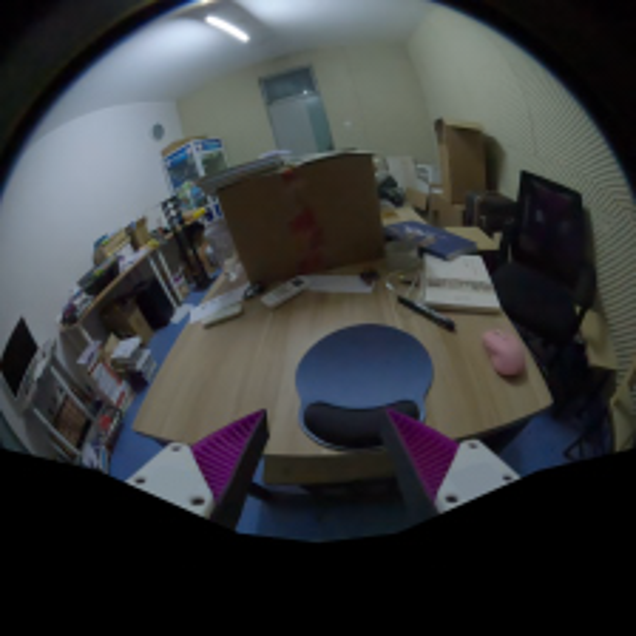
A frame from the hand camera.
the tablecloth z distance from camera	not in this picture
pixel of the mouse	(503, 350)
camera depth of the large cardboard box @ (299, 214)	60.9 centimeters
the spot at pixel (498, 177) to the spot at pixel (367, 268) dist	202.1 centimeters
